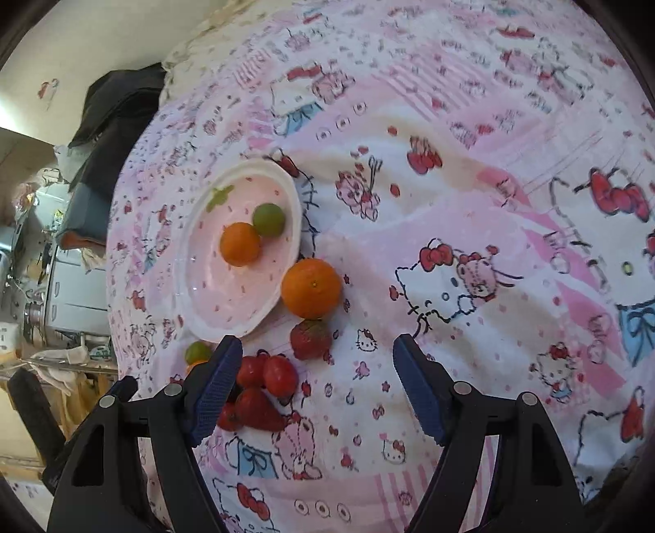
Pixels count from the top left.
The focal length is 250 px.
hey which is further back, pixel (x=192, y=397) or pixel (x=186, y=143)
pixel (x=186, y=143)
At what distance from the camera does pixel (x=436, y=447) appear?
11.3 cm
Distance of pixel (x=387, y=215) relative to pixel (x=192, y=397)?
16.6 cm
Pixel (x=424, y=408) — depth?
7.4 cm
